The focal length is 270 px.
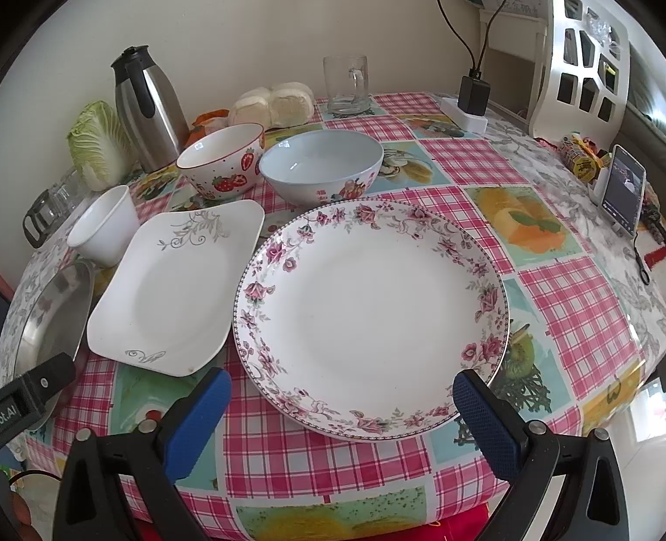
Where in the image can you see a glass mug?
(347, 85)

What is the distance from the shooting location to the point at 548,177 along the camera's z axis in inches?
11.04

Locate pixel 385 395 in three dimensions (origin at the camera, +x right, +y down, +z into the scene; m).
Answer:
(0.030, 0.072, 0.140)

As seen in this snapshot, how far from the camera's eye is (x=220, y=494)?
0.356ft

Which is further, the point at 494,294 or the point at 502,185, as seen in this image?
the point at 502,185

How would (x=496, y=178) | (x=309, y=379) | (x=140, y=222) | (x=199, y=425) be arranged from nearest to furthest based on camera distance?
1. (x=199, y=425)
2. (x=309, y=379)
3. (x=496, y=178)
4. (x=140, y=222)

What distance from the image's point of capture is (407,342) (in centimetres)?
16.2

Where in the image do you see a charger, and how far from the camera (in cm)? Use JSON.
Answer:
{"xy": [473, 96], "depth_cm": 32.9}

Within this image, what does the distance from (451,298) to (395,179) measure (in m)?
0.163

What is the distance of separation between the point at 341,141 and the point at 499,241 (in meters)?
0.188

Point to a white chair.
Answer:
[583,67]

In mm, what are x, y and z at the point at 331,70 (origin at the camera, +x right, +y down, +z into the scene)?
(-6, -366, 386)

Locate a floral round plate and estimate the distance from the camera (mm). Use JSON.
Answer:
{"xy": [370, 315], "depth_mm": 177}

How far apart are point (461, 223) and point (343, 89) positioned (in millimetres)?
352

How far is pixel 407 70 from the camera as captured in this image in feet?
1.679

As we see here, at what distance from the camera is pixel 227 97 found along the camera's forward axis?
0.505 metres

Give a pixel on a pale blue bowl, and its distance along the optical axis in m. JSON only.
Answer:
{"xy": [322, 165], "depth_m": 0.263}

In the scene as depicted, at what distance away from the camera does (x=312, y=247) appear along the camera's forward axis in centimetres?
21.5

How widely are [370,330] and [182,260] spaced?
19.2cm

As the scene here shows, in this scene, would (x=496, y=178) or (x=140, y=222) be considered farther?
(x=140, y=222)

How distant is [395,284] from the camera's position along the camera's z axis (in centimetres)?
19.1

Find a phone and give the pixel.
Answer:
(624, 189)

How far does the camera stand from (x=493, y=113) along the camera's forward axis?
0.450 m
